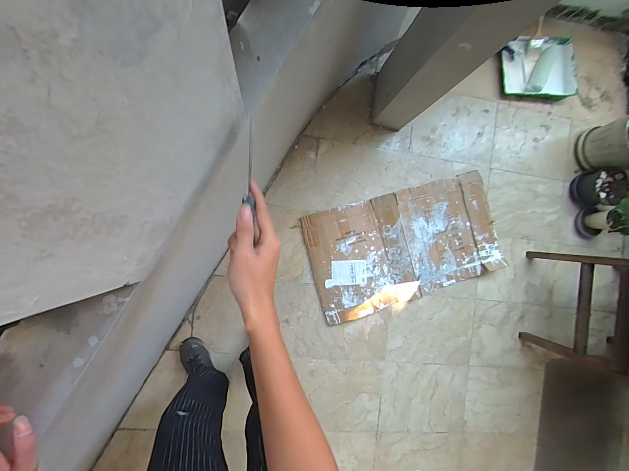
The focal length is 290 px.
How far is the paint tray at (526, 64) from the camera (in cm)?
131.4
